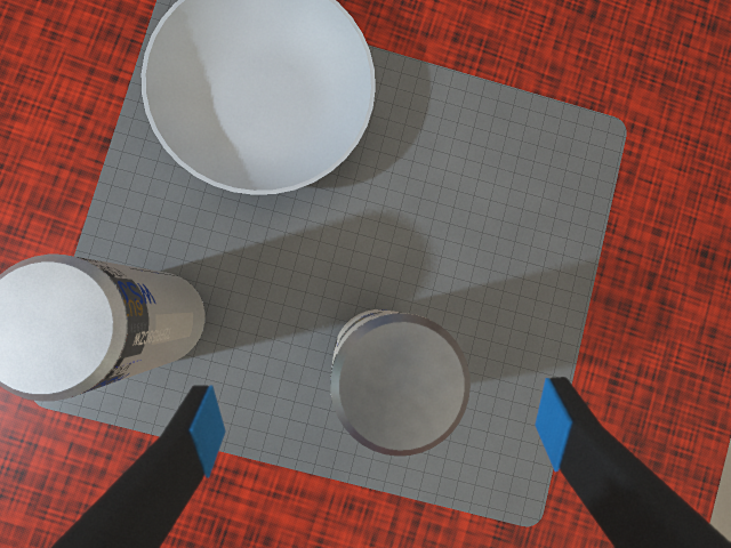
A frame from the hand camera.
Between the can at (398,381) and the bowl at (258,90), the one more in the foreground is the can.
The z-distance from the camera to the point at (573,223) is thirty-three centimetres.
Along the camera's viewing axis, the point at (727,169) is thirty-five centimetres out.
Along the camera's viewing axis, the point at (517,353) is thirty-two centimetres out.
